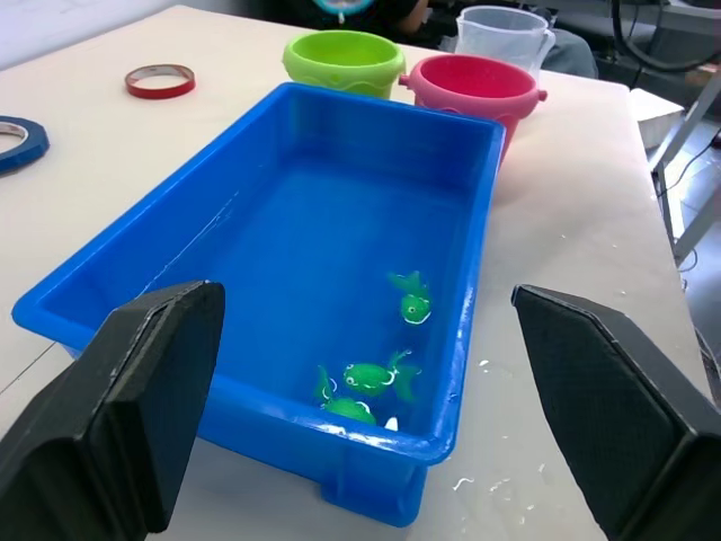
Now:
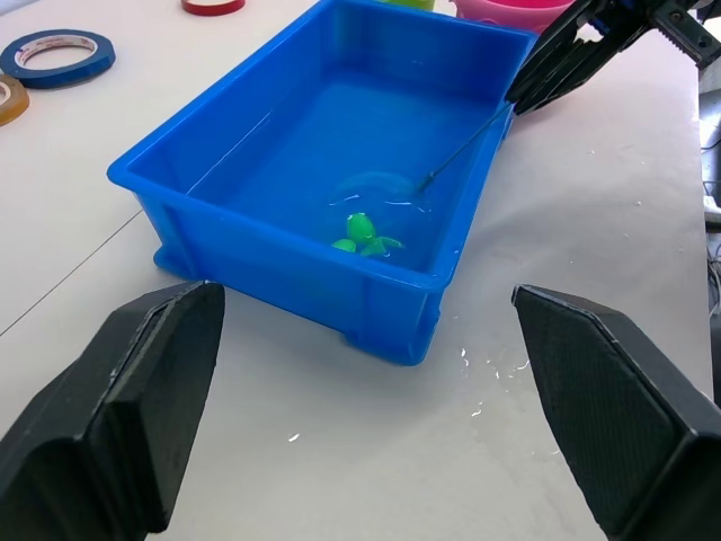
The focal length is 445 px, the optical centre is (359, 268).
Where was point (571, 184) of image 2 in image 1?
[550, 273]
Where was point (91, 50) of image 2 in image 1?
[21, 137]
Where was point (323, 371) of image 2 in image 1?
[296, 539]
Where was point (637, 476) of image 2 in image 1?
on the gripper
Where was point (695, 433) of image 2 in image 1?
on the gripper
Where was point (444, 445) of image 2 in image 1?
out of view
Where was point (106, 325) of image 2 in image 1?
on the gripper
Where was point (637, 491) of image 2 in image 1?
on the gripper
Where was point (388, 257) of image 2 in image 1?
hidden
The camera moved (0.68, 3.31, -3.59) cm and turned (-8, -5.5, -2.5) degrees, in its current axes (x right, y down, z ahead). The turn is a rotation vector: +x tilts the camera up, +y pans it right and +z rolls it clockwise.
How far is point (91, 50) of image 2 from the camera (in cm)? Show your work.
Match in image 1: (21, 137)
Lens distortion: small
With the camera's turn undone = (21, 137) rotated by (8, 5.5, 2.5) degrees = (76, 64)
Shift in x = 76 − 91 = -15 px
Pixels from centre = 76 − 359 = -283 px
Depth = (focal length × move right − pixels from centre × move ahead) / shift = (445 × 0.68 − (-283) × (-3.59)) / (-15) = (302.6 − 1015.97) / (-15) = -713.37 / (-15) = 47.6 cm
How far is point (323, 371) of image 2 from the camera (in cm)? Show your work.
Match in image 1: (296, 539)
Lens distortion: small
With the camera's turn undone = (296, 539) rotated by (8, 5.5, 2.5) degrees = (332, 456)
Shift in y = 456 − 371 = 85 px
Pixels from centre = 456 − 268 = 188 px
Depth = (focal length × move down − pixels from centre × move ahead) / shift = (445 × 3.31 − 188 × (-3.59)) / 85 = (1472.95 − (-674.92)) / 85 = 2147.87 / 85 = 25.3 cm
